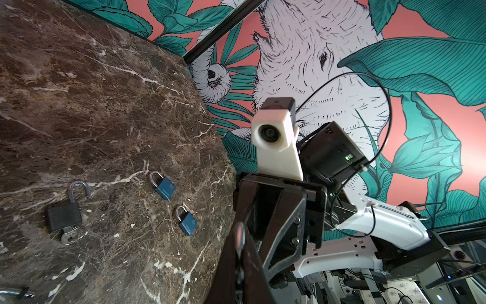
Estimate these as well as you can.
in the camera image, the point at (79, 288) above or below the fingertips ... Below.
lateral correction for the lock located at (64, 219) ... Left.
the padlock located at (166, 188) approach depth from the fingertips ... 23.5 cm.
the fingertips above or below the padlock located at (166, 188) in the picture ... Below.
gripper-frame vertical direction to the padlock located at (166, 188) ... Down.
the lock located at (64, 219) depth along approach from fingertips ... 10.1 cm.
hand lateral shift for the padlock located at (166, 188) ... Left 15.3 cm.
